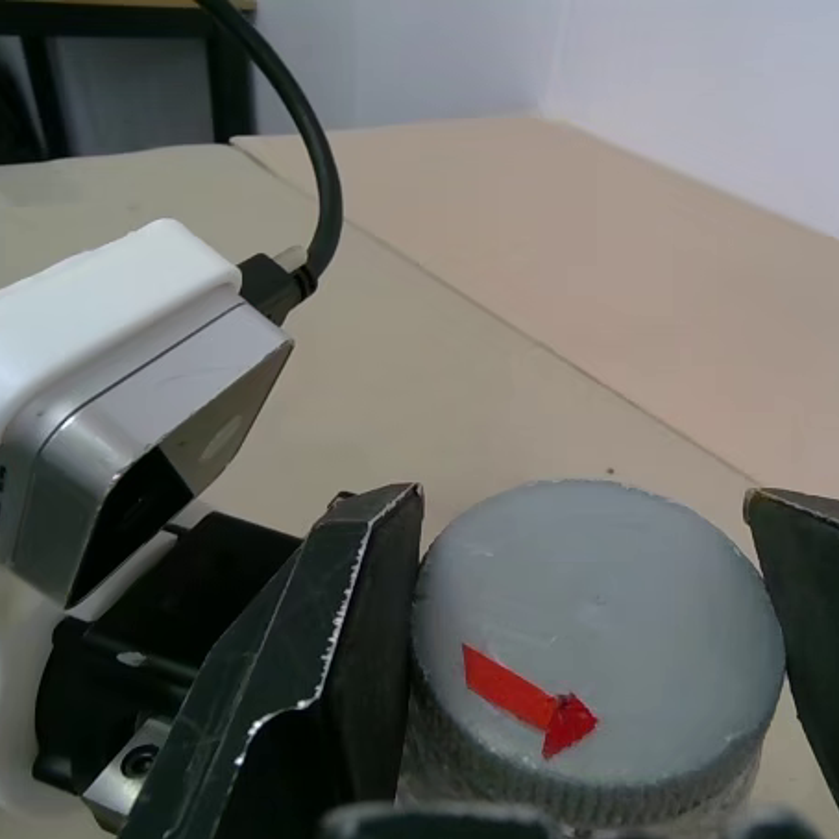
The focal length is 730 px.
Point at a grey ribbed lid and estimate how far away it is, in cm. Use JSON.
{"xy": [594, 586], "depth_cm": 8.8}
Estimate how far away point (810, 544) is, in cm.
8.6
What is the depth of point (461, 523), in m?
0.10
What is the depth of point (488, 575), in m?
0.09
